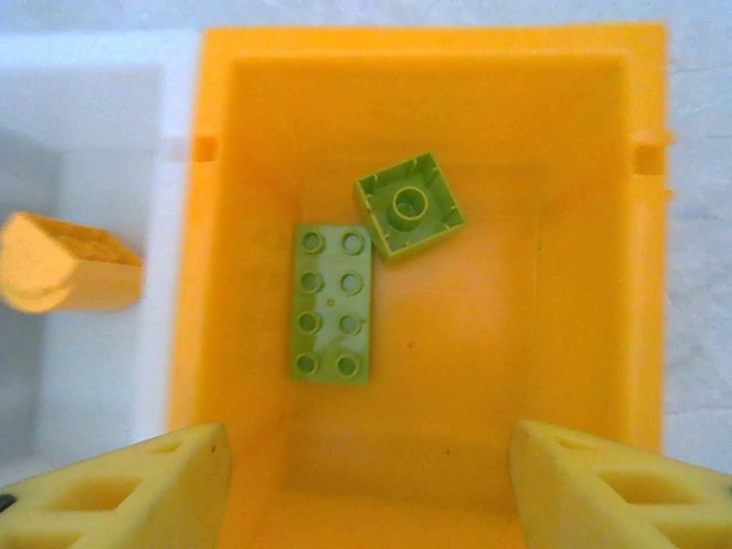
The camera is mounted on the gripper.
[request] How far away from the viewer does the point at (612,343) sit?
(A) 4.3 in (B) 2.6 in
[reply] A
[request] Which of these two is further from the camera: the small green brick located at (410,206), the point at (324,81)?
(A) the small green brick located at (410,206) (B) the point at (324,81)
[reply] A
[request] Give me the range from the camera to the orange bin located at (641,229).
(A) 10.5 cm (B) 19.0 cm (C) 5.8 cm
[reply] A
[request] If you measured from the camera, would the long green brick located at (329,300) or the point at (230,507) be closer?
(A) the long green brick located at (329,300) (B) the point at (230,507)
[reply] B
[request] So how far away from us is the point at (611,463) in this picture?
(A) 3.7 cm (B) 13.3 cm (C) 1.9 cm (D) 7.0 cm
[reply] D
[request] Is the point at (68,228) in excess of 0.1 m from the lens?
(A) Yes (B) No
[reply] A
